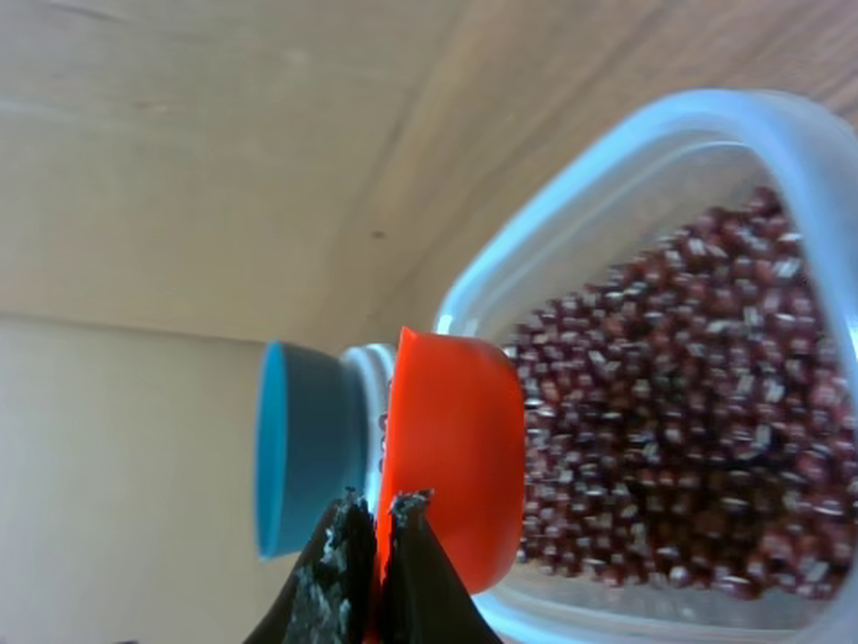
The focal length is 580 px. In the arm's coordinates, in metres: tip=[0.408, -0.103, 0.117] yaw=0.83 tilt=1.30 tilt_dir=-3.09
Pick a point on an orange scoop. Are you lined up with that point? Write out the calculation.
Orange scoop: at (453, 457)
Where the gripper would land if lowered straight down: (797, 527)
Gap right in the image ≈ -0.011 m
Gap up in the image ≈ 0.014 m
Image right, in the arm's axes = (cos(yaw), sin(yaw)) = (cos(0.83), sin(0.83)) = (0.675, 0.738)
Image up, in the arm's axes = (-sin(yaw), cos(yaw)) = (-0.738, 0.675)
Move = gap right × image right + gap up × image up = -0.011 × (0.675, 0.738) + 0.014 × (-0.738, 0.675) = (-0.018, 0.001) m
Goal = tip + move = (0.408, -0.103) + (-0.018, 0.001) = (0.390, -0.102) m
Distance to move = √((-0.018)² + 0.001²) = 0.018 m
Lined up (within 0.02 m)? 0.018 < 0.02, so yes
